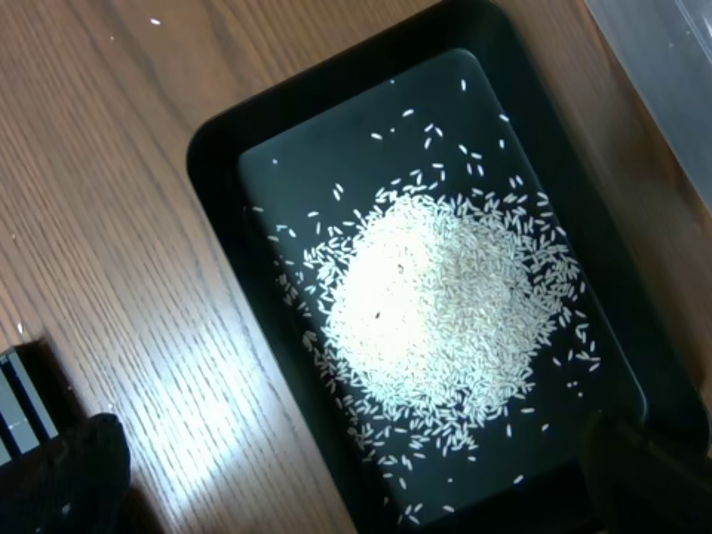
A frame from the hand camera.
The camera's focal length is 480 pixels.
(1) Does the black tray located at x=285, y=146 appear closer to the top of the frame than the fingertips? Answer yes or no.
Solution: Yes
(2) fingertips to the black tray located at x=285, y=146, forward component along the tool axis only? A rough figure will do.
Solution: About 0.22 m
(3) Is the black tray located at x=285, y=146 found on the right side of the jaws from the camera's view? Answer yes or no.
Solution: No
